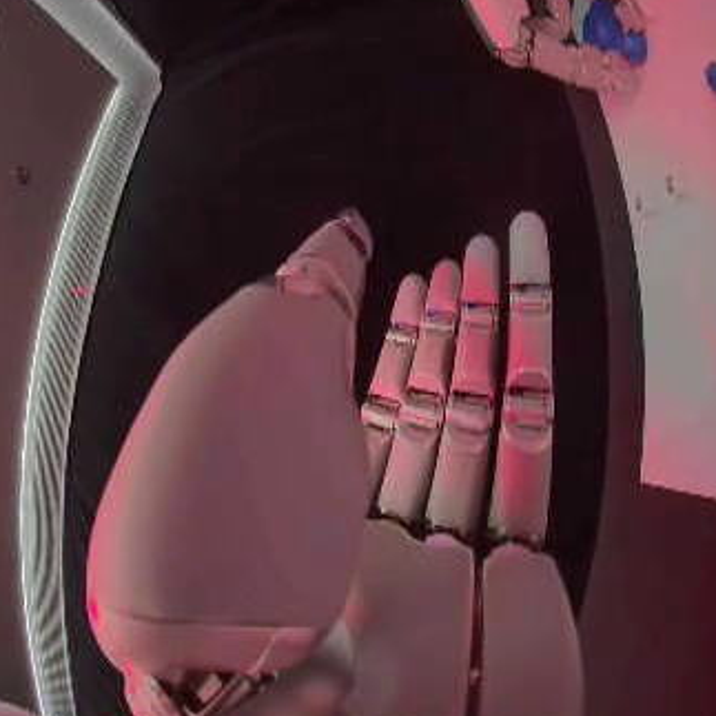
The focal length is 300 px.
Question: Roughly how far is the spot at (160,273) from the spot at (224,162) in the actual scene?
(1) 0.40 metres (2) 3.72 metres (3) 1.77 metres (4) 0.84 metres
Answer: 1

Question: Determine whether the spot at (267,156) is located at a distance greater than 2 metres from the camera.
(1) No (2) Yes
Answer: 1

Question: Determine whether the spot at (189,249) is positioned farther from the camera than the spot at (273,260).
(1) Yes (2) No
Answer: 1

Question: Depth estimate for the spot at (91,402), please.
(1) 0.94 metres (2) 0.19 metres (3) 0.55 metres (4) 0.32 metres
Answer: 1

